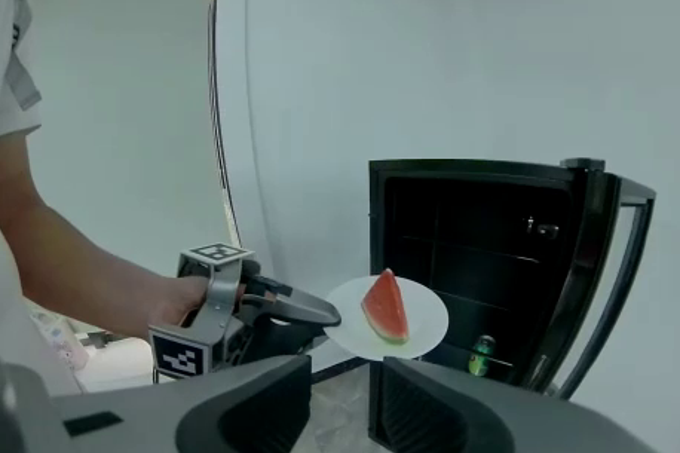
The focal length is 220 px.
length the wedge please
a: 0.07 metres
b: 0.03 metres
a
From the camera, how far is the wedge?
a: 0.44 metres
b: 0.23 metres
b
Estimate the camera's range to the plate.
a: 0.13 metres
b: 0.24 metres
b
